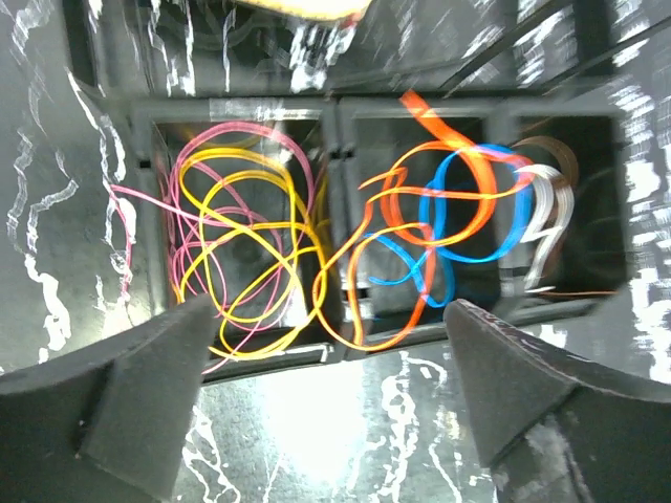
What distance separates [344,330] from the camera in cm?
26.5

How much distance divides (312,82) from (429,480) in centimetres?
35.7

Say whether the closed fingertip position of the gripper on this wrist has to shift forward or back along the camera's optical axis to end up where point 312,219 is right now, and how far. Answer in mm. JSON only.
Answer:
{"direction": "forward", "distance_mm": 145}

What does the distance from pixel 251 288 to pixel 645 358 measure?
1.364ft

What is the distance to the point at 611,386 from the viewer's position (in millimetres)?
73

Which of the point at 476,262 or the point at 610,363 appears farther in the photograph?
the point at 610,363

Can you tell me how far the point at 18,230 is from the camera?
0.277m

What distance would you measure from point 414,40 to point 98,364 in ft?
1.202

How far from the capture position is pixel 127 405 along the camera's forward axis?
8.5cm

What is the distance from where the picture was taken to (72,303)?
28.6cm

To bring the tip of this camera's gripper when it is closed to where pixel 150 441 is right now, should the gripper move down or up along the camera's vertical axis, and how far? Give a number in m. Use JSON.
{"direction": "down", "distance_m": 0.026}

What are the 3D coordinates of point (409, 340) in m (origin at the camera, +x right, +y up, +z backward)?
(0.055, -0.064, -0.311)

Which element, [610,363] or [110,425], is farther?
[610,363]

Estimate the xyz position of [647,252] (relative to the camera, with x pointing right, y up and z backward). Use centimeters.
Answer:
(32.8, 0.4, -42.7)

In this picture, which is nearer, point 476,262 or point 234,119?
point 234,119

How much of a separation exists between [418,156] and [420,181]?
22mm

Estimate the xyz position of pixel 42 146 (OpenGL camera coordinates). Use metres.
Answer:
(-0.205, 0.076, -0.281)

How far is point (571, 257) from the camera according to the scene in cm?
37.6

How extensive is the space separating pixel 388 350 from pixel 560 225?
210mm

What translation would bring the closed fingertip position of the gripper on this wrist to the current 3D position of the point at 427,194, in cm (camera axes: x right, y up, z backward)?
(6.6, 6.3, -14.3)

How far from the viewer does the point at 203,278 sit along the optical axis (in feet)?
1.008

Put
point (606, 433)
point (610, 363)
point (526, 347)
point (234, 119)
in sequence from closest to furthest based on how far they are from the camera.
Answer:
point (606, 433) → point (526, 347) → point (234, 119) → point (610, 363)

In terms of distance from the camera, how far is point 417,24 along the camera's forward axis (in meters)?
0.358

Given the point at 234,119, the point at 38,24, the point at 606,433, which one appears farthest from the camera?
the point at 38,24

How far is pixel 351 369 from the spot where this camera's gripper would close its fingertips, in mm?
206

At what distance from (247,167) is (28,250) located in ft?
0.532

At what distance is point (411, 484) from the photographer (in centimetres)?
35.5
